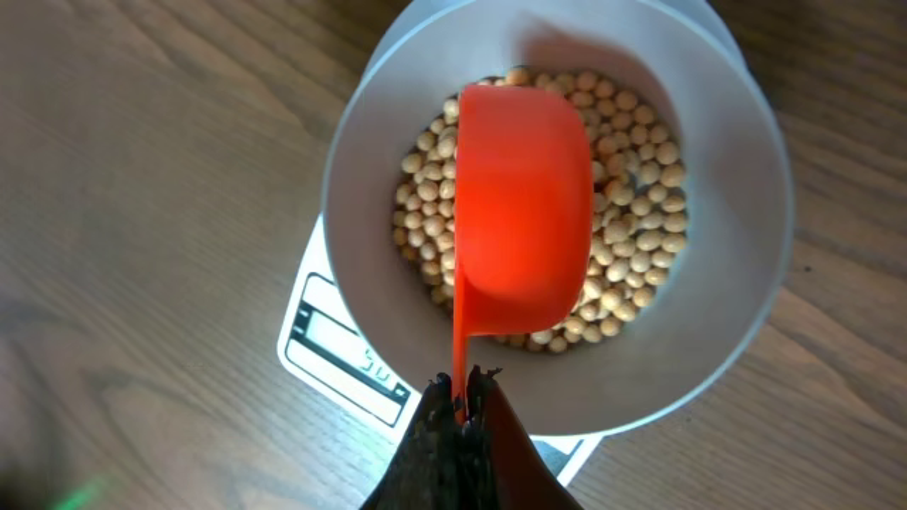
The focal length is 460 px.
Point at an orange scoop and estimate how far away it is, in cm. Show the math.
Location: (525, 174)
Edge pixels: (457, 241), (588, 246)
Size in pixels = √((588 − 457)² + (246 − 241)²) = 131 px
Actual size ≈ 2.9 cm
Distance from the camera = focal length × actual size / size in pixels = 460 × 2.9 / 131 = 10.2 cm
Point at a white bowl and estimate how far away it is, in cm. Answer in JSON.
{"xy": [605, 387], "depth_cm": 13.4}
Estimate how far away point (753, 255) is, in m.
0.113
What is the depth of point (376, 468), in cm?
24.7
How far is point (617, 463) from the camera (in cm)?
20.9
